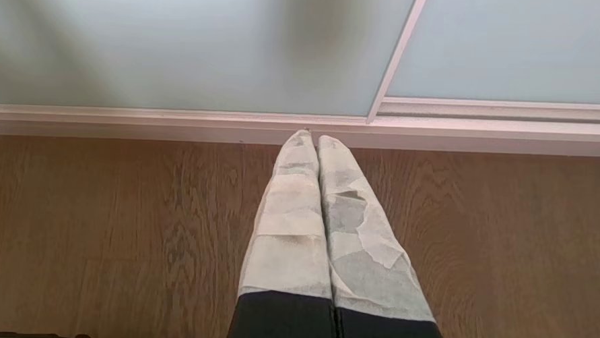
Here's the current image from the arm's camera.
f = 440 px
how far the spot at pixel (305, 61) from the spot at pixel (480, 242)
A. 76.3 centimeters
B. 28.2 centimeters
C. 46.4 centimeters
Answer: C.
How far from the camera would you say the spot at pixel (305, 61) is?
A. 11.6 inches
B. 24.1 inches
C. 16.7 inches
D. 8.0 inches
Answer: B.
